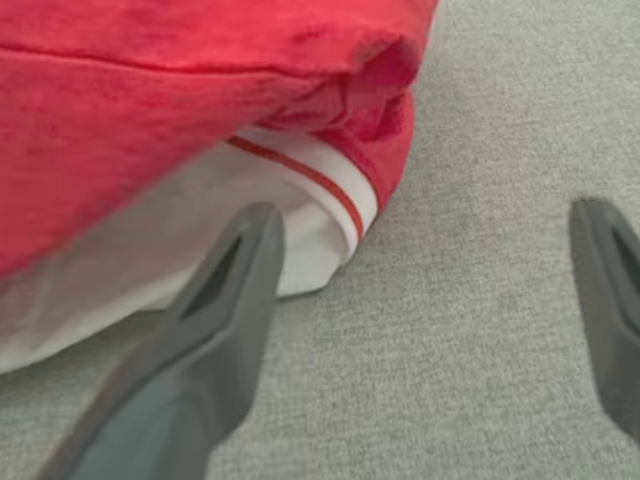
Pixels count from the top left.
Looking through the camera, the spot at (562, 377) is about 19.7 cm away.
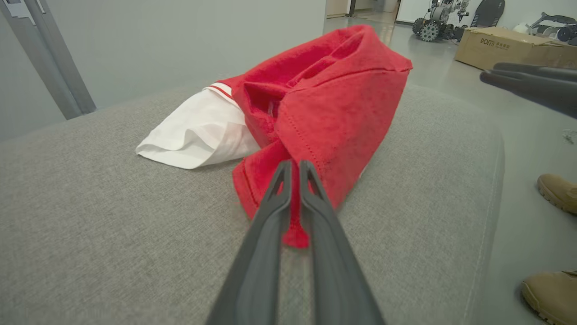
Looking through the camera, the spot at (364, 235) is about 16.9 cm away.
